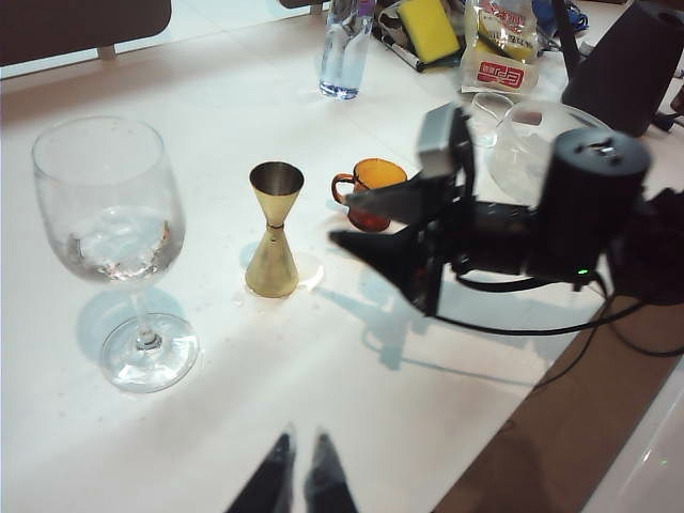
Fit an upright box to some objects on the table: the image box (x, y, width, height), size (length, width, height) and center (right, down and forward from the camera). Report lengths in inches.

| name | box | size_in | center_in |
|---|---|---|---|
| clear wine glass | [32, 116, 167, 276] | [2.8, 2.7, 7.6] | [-5.6, 0.5, 13.0] |
| gold metal jigger | [246, 162, 59, 136] | [2.1, 1.8, 4.5] | [-2.4, -0.7, 17.0] |

